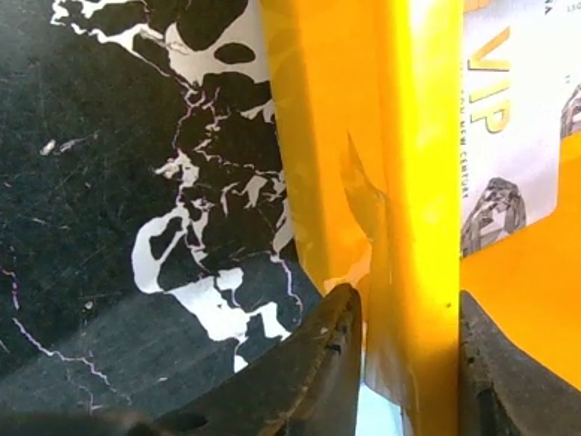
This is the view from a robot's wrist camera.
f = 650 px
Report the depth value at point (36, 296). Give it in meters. 0.146 meters
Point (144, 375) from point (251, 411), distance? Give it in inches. 4.1 inches
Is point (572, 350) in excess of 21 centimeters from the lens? No
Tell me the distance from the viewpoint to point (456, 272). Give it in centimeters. 9.9 centimeters
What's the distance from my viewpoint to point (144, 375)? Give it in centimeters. 17.3 centimeters
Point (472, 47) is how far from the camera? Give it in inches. 5.6 inches
